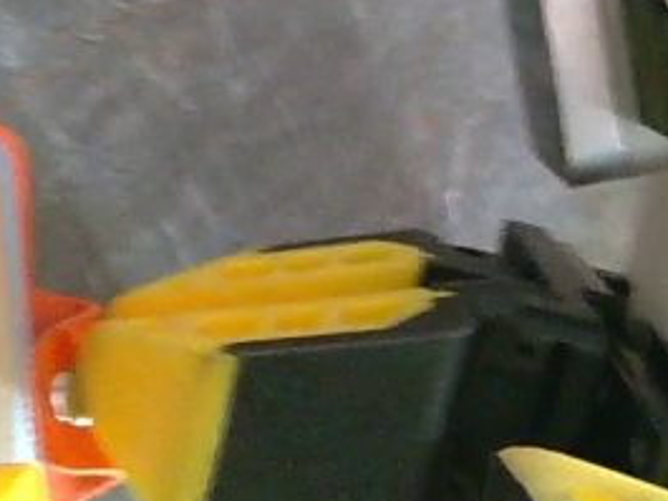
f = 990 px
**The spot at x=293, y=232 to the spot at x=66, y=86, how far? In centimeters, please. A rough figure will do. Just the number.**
8

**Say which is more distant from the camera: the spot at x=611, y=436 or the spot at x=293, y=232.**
spot at x=293, y=232

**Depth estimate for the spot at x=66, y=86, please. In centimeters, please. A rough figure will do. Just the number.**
20

